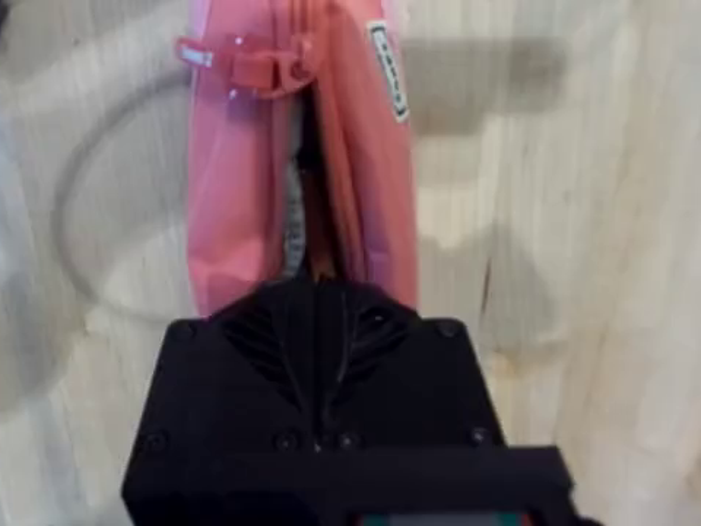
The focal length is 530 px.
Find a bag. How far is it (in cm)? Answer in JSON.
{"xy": [273, 50], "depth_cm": 16.2}
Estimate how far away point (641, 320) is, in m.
0.281
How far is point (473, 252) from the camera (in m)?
0.268
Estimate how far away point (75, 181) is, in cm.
25.6
